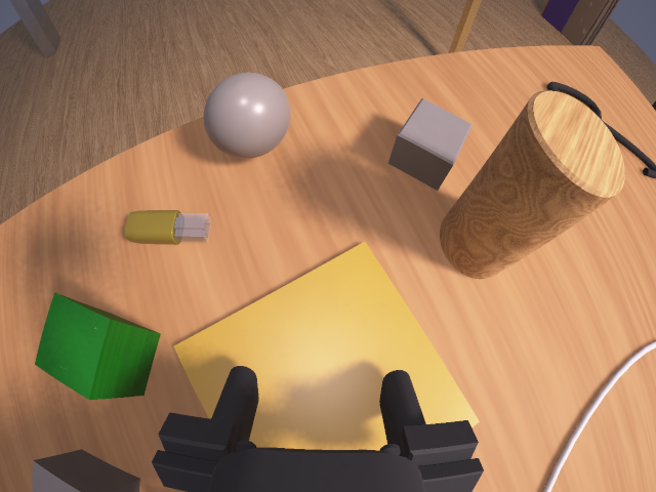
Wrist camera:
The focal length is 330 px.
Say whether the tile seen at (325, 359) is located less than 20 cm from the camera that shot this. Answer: yes
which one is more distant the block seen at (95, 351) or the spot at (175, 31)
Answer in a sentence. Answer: Of the block seen at (95, 351) and the spot at (175, 31), the more distant from the viewpoint is the spot at (175, 31).
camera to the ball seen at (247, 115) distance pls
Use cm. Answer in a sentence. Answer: The ball seen at (247, 115) is at a depth of 13.0 cm.
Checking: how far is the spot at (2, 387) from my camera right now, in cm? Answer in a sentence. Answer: The estimated depth of the spot at (2, 387) from the camera is 11.3 cm.
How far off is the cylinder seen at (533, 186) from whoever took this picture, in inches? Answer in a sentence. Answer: The z-distance from the camera to the cylinder seen at (533, 186) is 3.2 in.
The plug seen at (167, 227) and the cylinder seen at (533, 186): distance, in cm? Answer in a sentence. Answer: The straight-line distance between the plug seen at (167, 227) and the cylinder seen at (533, 186) is 14.3 cm.
